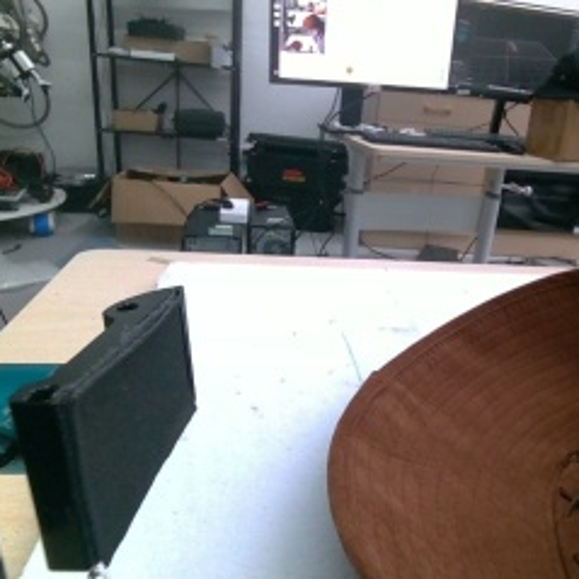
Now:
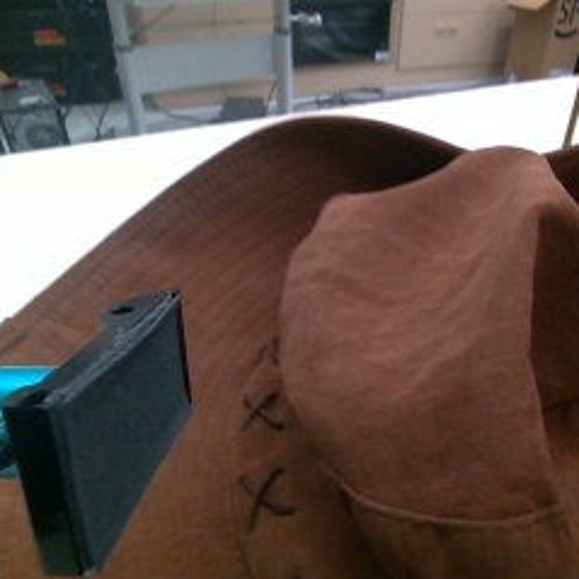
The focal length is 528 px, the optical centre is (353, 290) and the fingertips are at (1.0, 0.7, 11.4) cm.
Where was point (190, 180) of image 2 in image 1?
[506, 299]
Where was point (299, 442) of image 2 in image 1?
out of view
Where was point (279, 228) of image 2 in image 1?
[573, 355]
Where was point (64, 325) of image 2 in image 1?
[407, 388]
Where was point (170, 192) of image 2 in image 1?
[488, 305]
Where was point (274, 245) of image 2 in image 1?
[568, 369]
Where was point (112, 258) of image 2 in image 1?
[440, 347]
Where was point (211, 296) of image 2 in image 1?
[514, 398]
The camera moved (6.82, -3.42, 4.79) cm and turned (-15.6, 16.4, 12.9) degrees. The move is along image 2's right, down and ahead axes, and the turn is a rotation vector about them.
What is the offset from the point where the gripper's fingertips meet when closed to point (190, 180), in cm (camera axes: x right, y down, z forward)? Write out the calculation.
In image 1: (506, 299)
Lens distortion: small
Corrected for the turn = (506, 299) rotated by (15.6, -16.4, -12.9) degrees = (336, 137)
Shift in x = 336 - 190 = 146 px
Pixels from centre = 336 - 353 = -17 px
Depth = (focal length * move right - pixels from centre * move ahead) / shift = (528 * 6.82 - (-17) * 4.79) / 146 = (3600.96 - (-81.43)) / 146 = 3682.39 / 146 = 25.2 cm
Right of the camera = (x - centre x) * depth / focal length = (190 - 353) * 25.2 / 528 = -7.8 cm
Down from the camera = (y - centre y) * depth / focal length = (180 - 290) * 25.2 / 528 = -5.2 cm
Offset = (right, down, depth) - fingertips = (-7.8, -5.2, 25.2) - (1.0, 0.7, 11.4) = (-8.8, -5.9, 13.8) cm
Between the fingers? no
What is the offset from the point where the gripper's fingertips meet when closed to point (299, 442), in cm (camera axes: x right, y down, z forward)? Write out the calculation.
In image 1: out of view, so can't triangulate
Depth by eye ~ 17.4 cm
Right of the camera = (x - centre x) * depth / focal length = (299 - 353) * 17.4 / 528 = -1.8 cm
Down from the camera = (y - centre y) * depth / focal length = (442 - 290) * 17.4 / 528 = 5.0 cm
Offset = (right, down, depth) - fingertips = (-1.8, 5.0, 17.4) - (1.0, 0.7, 11.4) = (-2.8, 4.3, 6.0) cm
Between the fingers? no
